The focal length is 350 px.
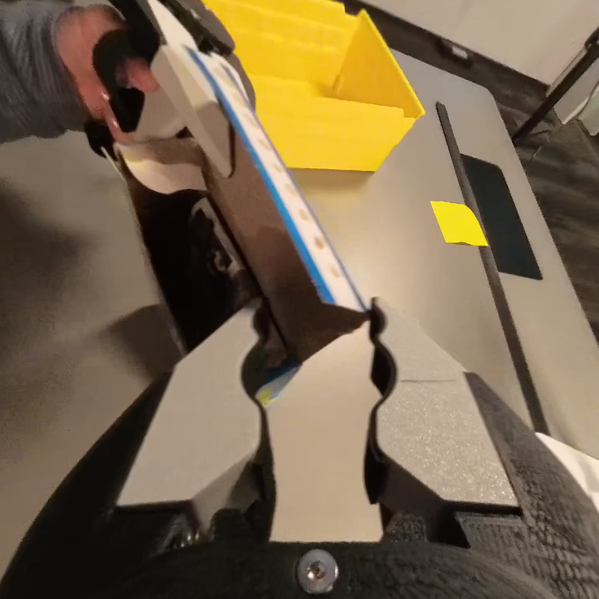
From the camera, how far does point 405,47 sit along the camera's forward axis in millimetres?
2510

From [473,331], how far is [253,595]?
439 mm

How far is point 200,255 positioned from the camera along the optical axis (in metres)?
0.179

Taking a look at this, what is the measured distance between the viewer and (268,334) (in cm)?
12.9

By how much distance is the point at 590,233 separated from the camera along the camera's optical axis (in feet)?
6.742

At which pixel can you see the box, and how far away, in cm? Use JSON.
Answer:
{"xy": [287, 240], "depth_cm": 13.1}

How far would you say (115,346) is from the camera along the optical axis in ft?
0.974

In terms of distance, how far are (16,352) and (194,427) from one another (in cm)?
27.5

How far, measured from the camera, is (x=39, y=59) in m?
0.252

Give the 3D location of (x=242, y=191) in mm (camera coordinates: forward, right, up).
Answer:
(159, -24, 45)

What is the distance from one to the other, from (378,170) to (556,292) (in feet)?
1.087

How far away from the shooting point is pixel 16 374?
0.267 meters

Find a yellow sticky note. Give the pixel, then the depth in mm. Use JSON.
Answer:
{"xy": [457, 222], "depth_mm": 521}

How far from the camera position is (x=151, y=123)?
0.209 meters

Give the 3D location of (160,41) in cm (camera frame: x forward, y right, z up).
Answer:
(18.3, -6.5, 12.0)

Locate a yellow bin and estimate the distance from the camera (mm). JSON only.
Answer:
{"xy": [332, 106], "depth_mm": 400}

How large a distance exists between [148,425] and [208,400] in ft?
0.045
